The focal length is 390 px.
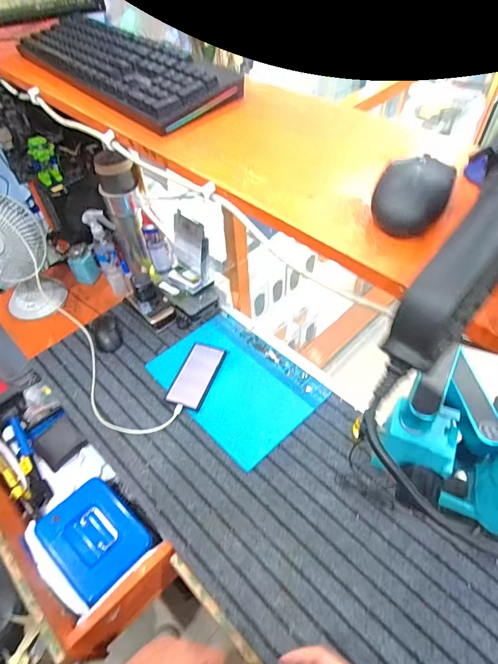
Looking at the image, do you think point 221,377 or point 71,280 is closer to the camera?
point 221,377

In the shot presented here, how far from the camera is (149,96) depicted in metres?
0.500

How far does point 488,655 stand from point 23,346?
1.122 metres

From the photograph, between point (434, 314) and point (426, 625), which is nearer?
point (434, 314)

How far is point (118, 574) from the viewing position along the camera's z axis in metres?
0.693

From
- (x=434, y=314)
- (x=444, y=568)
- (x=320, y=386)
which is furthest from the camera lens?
(x=320, y=386)

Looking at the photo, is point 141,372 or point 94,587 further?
point 141,372

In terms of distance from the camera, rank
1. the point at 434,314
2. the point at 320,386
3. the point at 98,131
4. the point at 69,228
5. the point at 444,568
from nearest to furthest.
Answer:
the point at 434,314, the point at 98,131, the point at 444,568, the point at 320,386, the point at 69,228

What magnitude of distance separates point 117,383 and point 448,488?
2.252 ft

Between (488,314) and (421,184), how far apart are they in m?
0.121

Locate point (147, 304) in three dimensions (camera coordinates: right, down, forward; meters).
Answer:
(-0.257, -0.066, 0.984)

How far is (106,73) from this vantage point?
558 mm

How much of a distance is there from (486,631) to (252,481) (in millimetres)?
414

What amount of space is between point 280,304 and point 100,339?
0.665m

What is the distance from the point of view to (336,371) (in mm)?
880

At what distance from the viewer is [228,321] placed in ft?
3.233

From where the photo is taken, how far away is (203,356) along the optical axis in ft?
2.952

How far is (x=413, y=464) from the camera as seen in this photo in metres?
0.475

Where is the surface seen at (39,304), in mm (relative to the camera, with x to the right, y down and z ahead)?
(-560, -71, 1027)

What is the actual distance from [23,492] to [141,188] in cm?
76.8

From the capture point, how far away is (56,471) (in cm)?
89.8

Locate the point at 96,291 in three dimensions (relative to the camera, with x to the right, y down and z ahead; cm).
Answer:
(-43.8, -11.3, 111.6)

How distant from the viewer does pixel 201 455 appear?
0.760 m
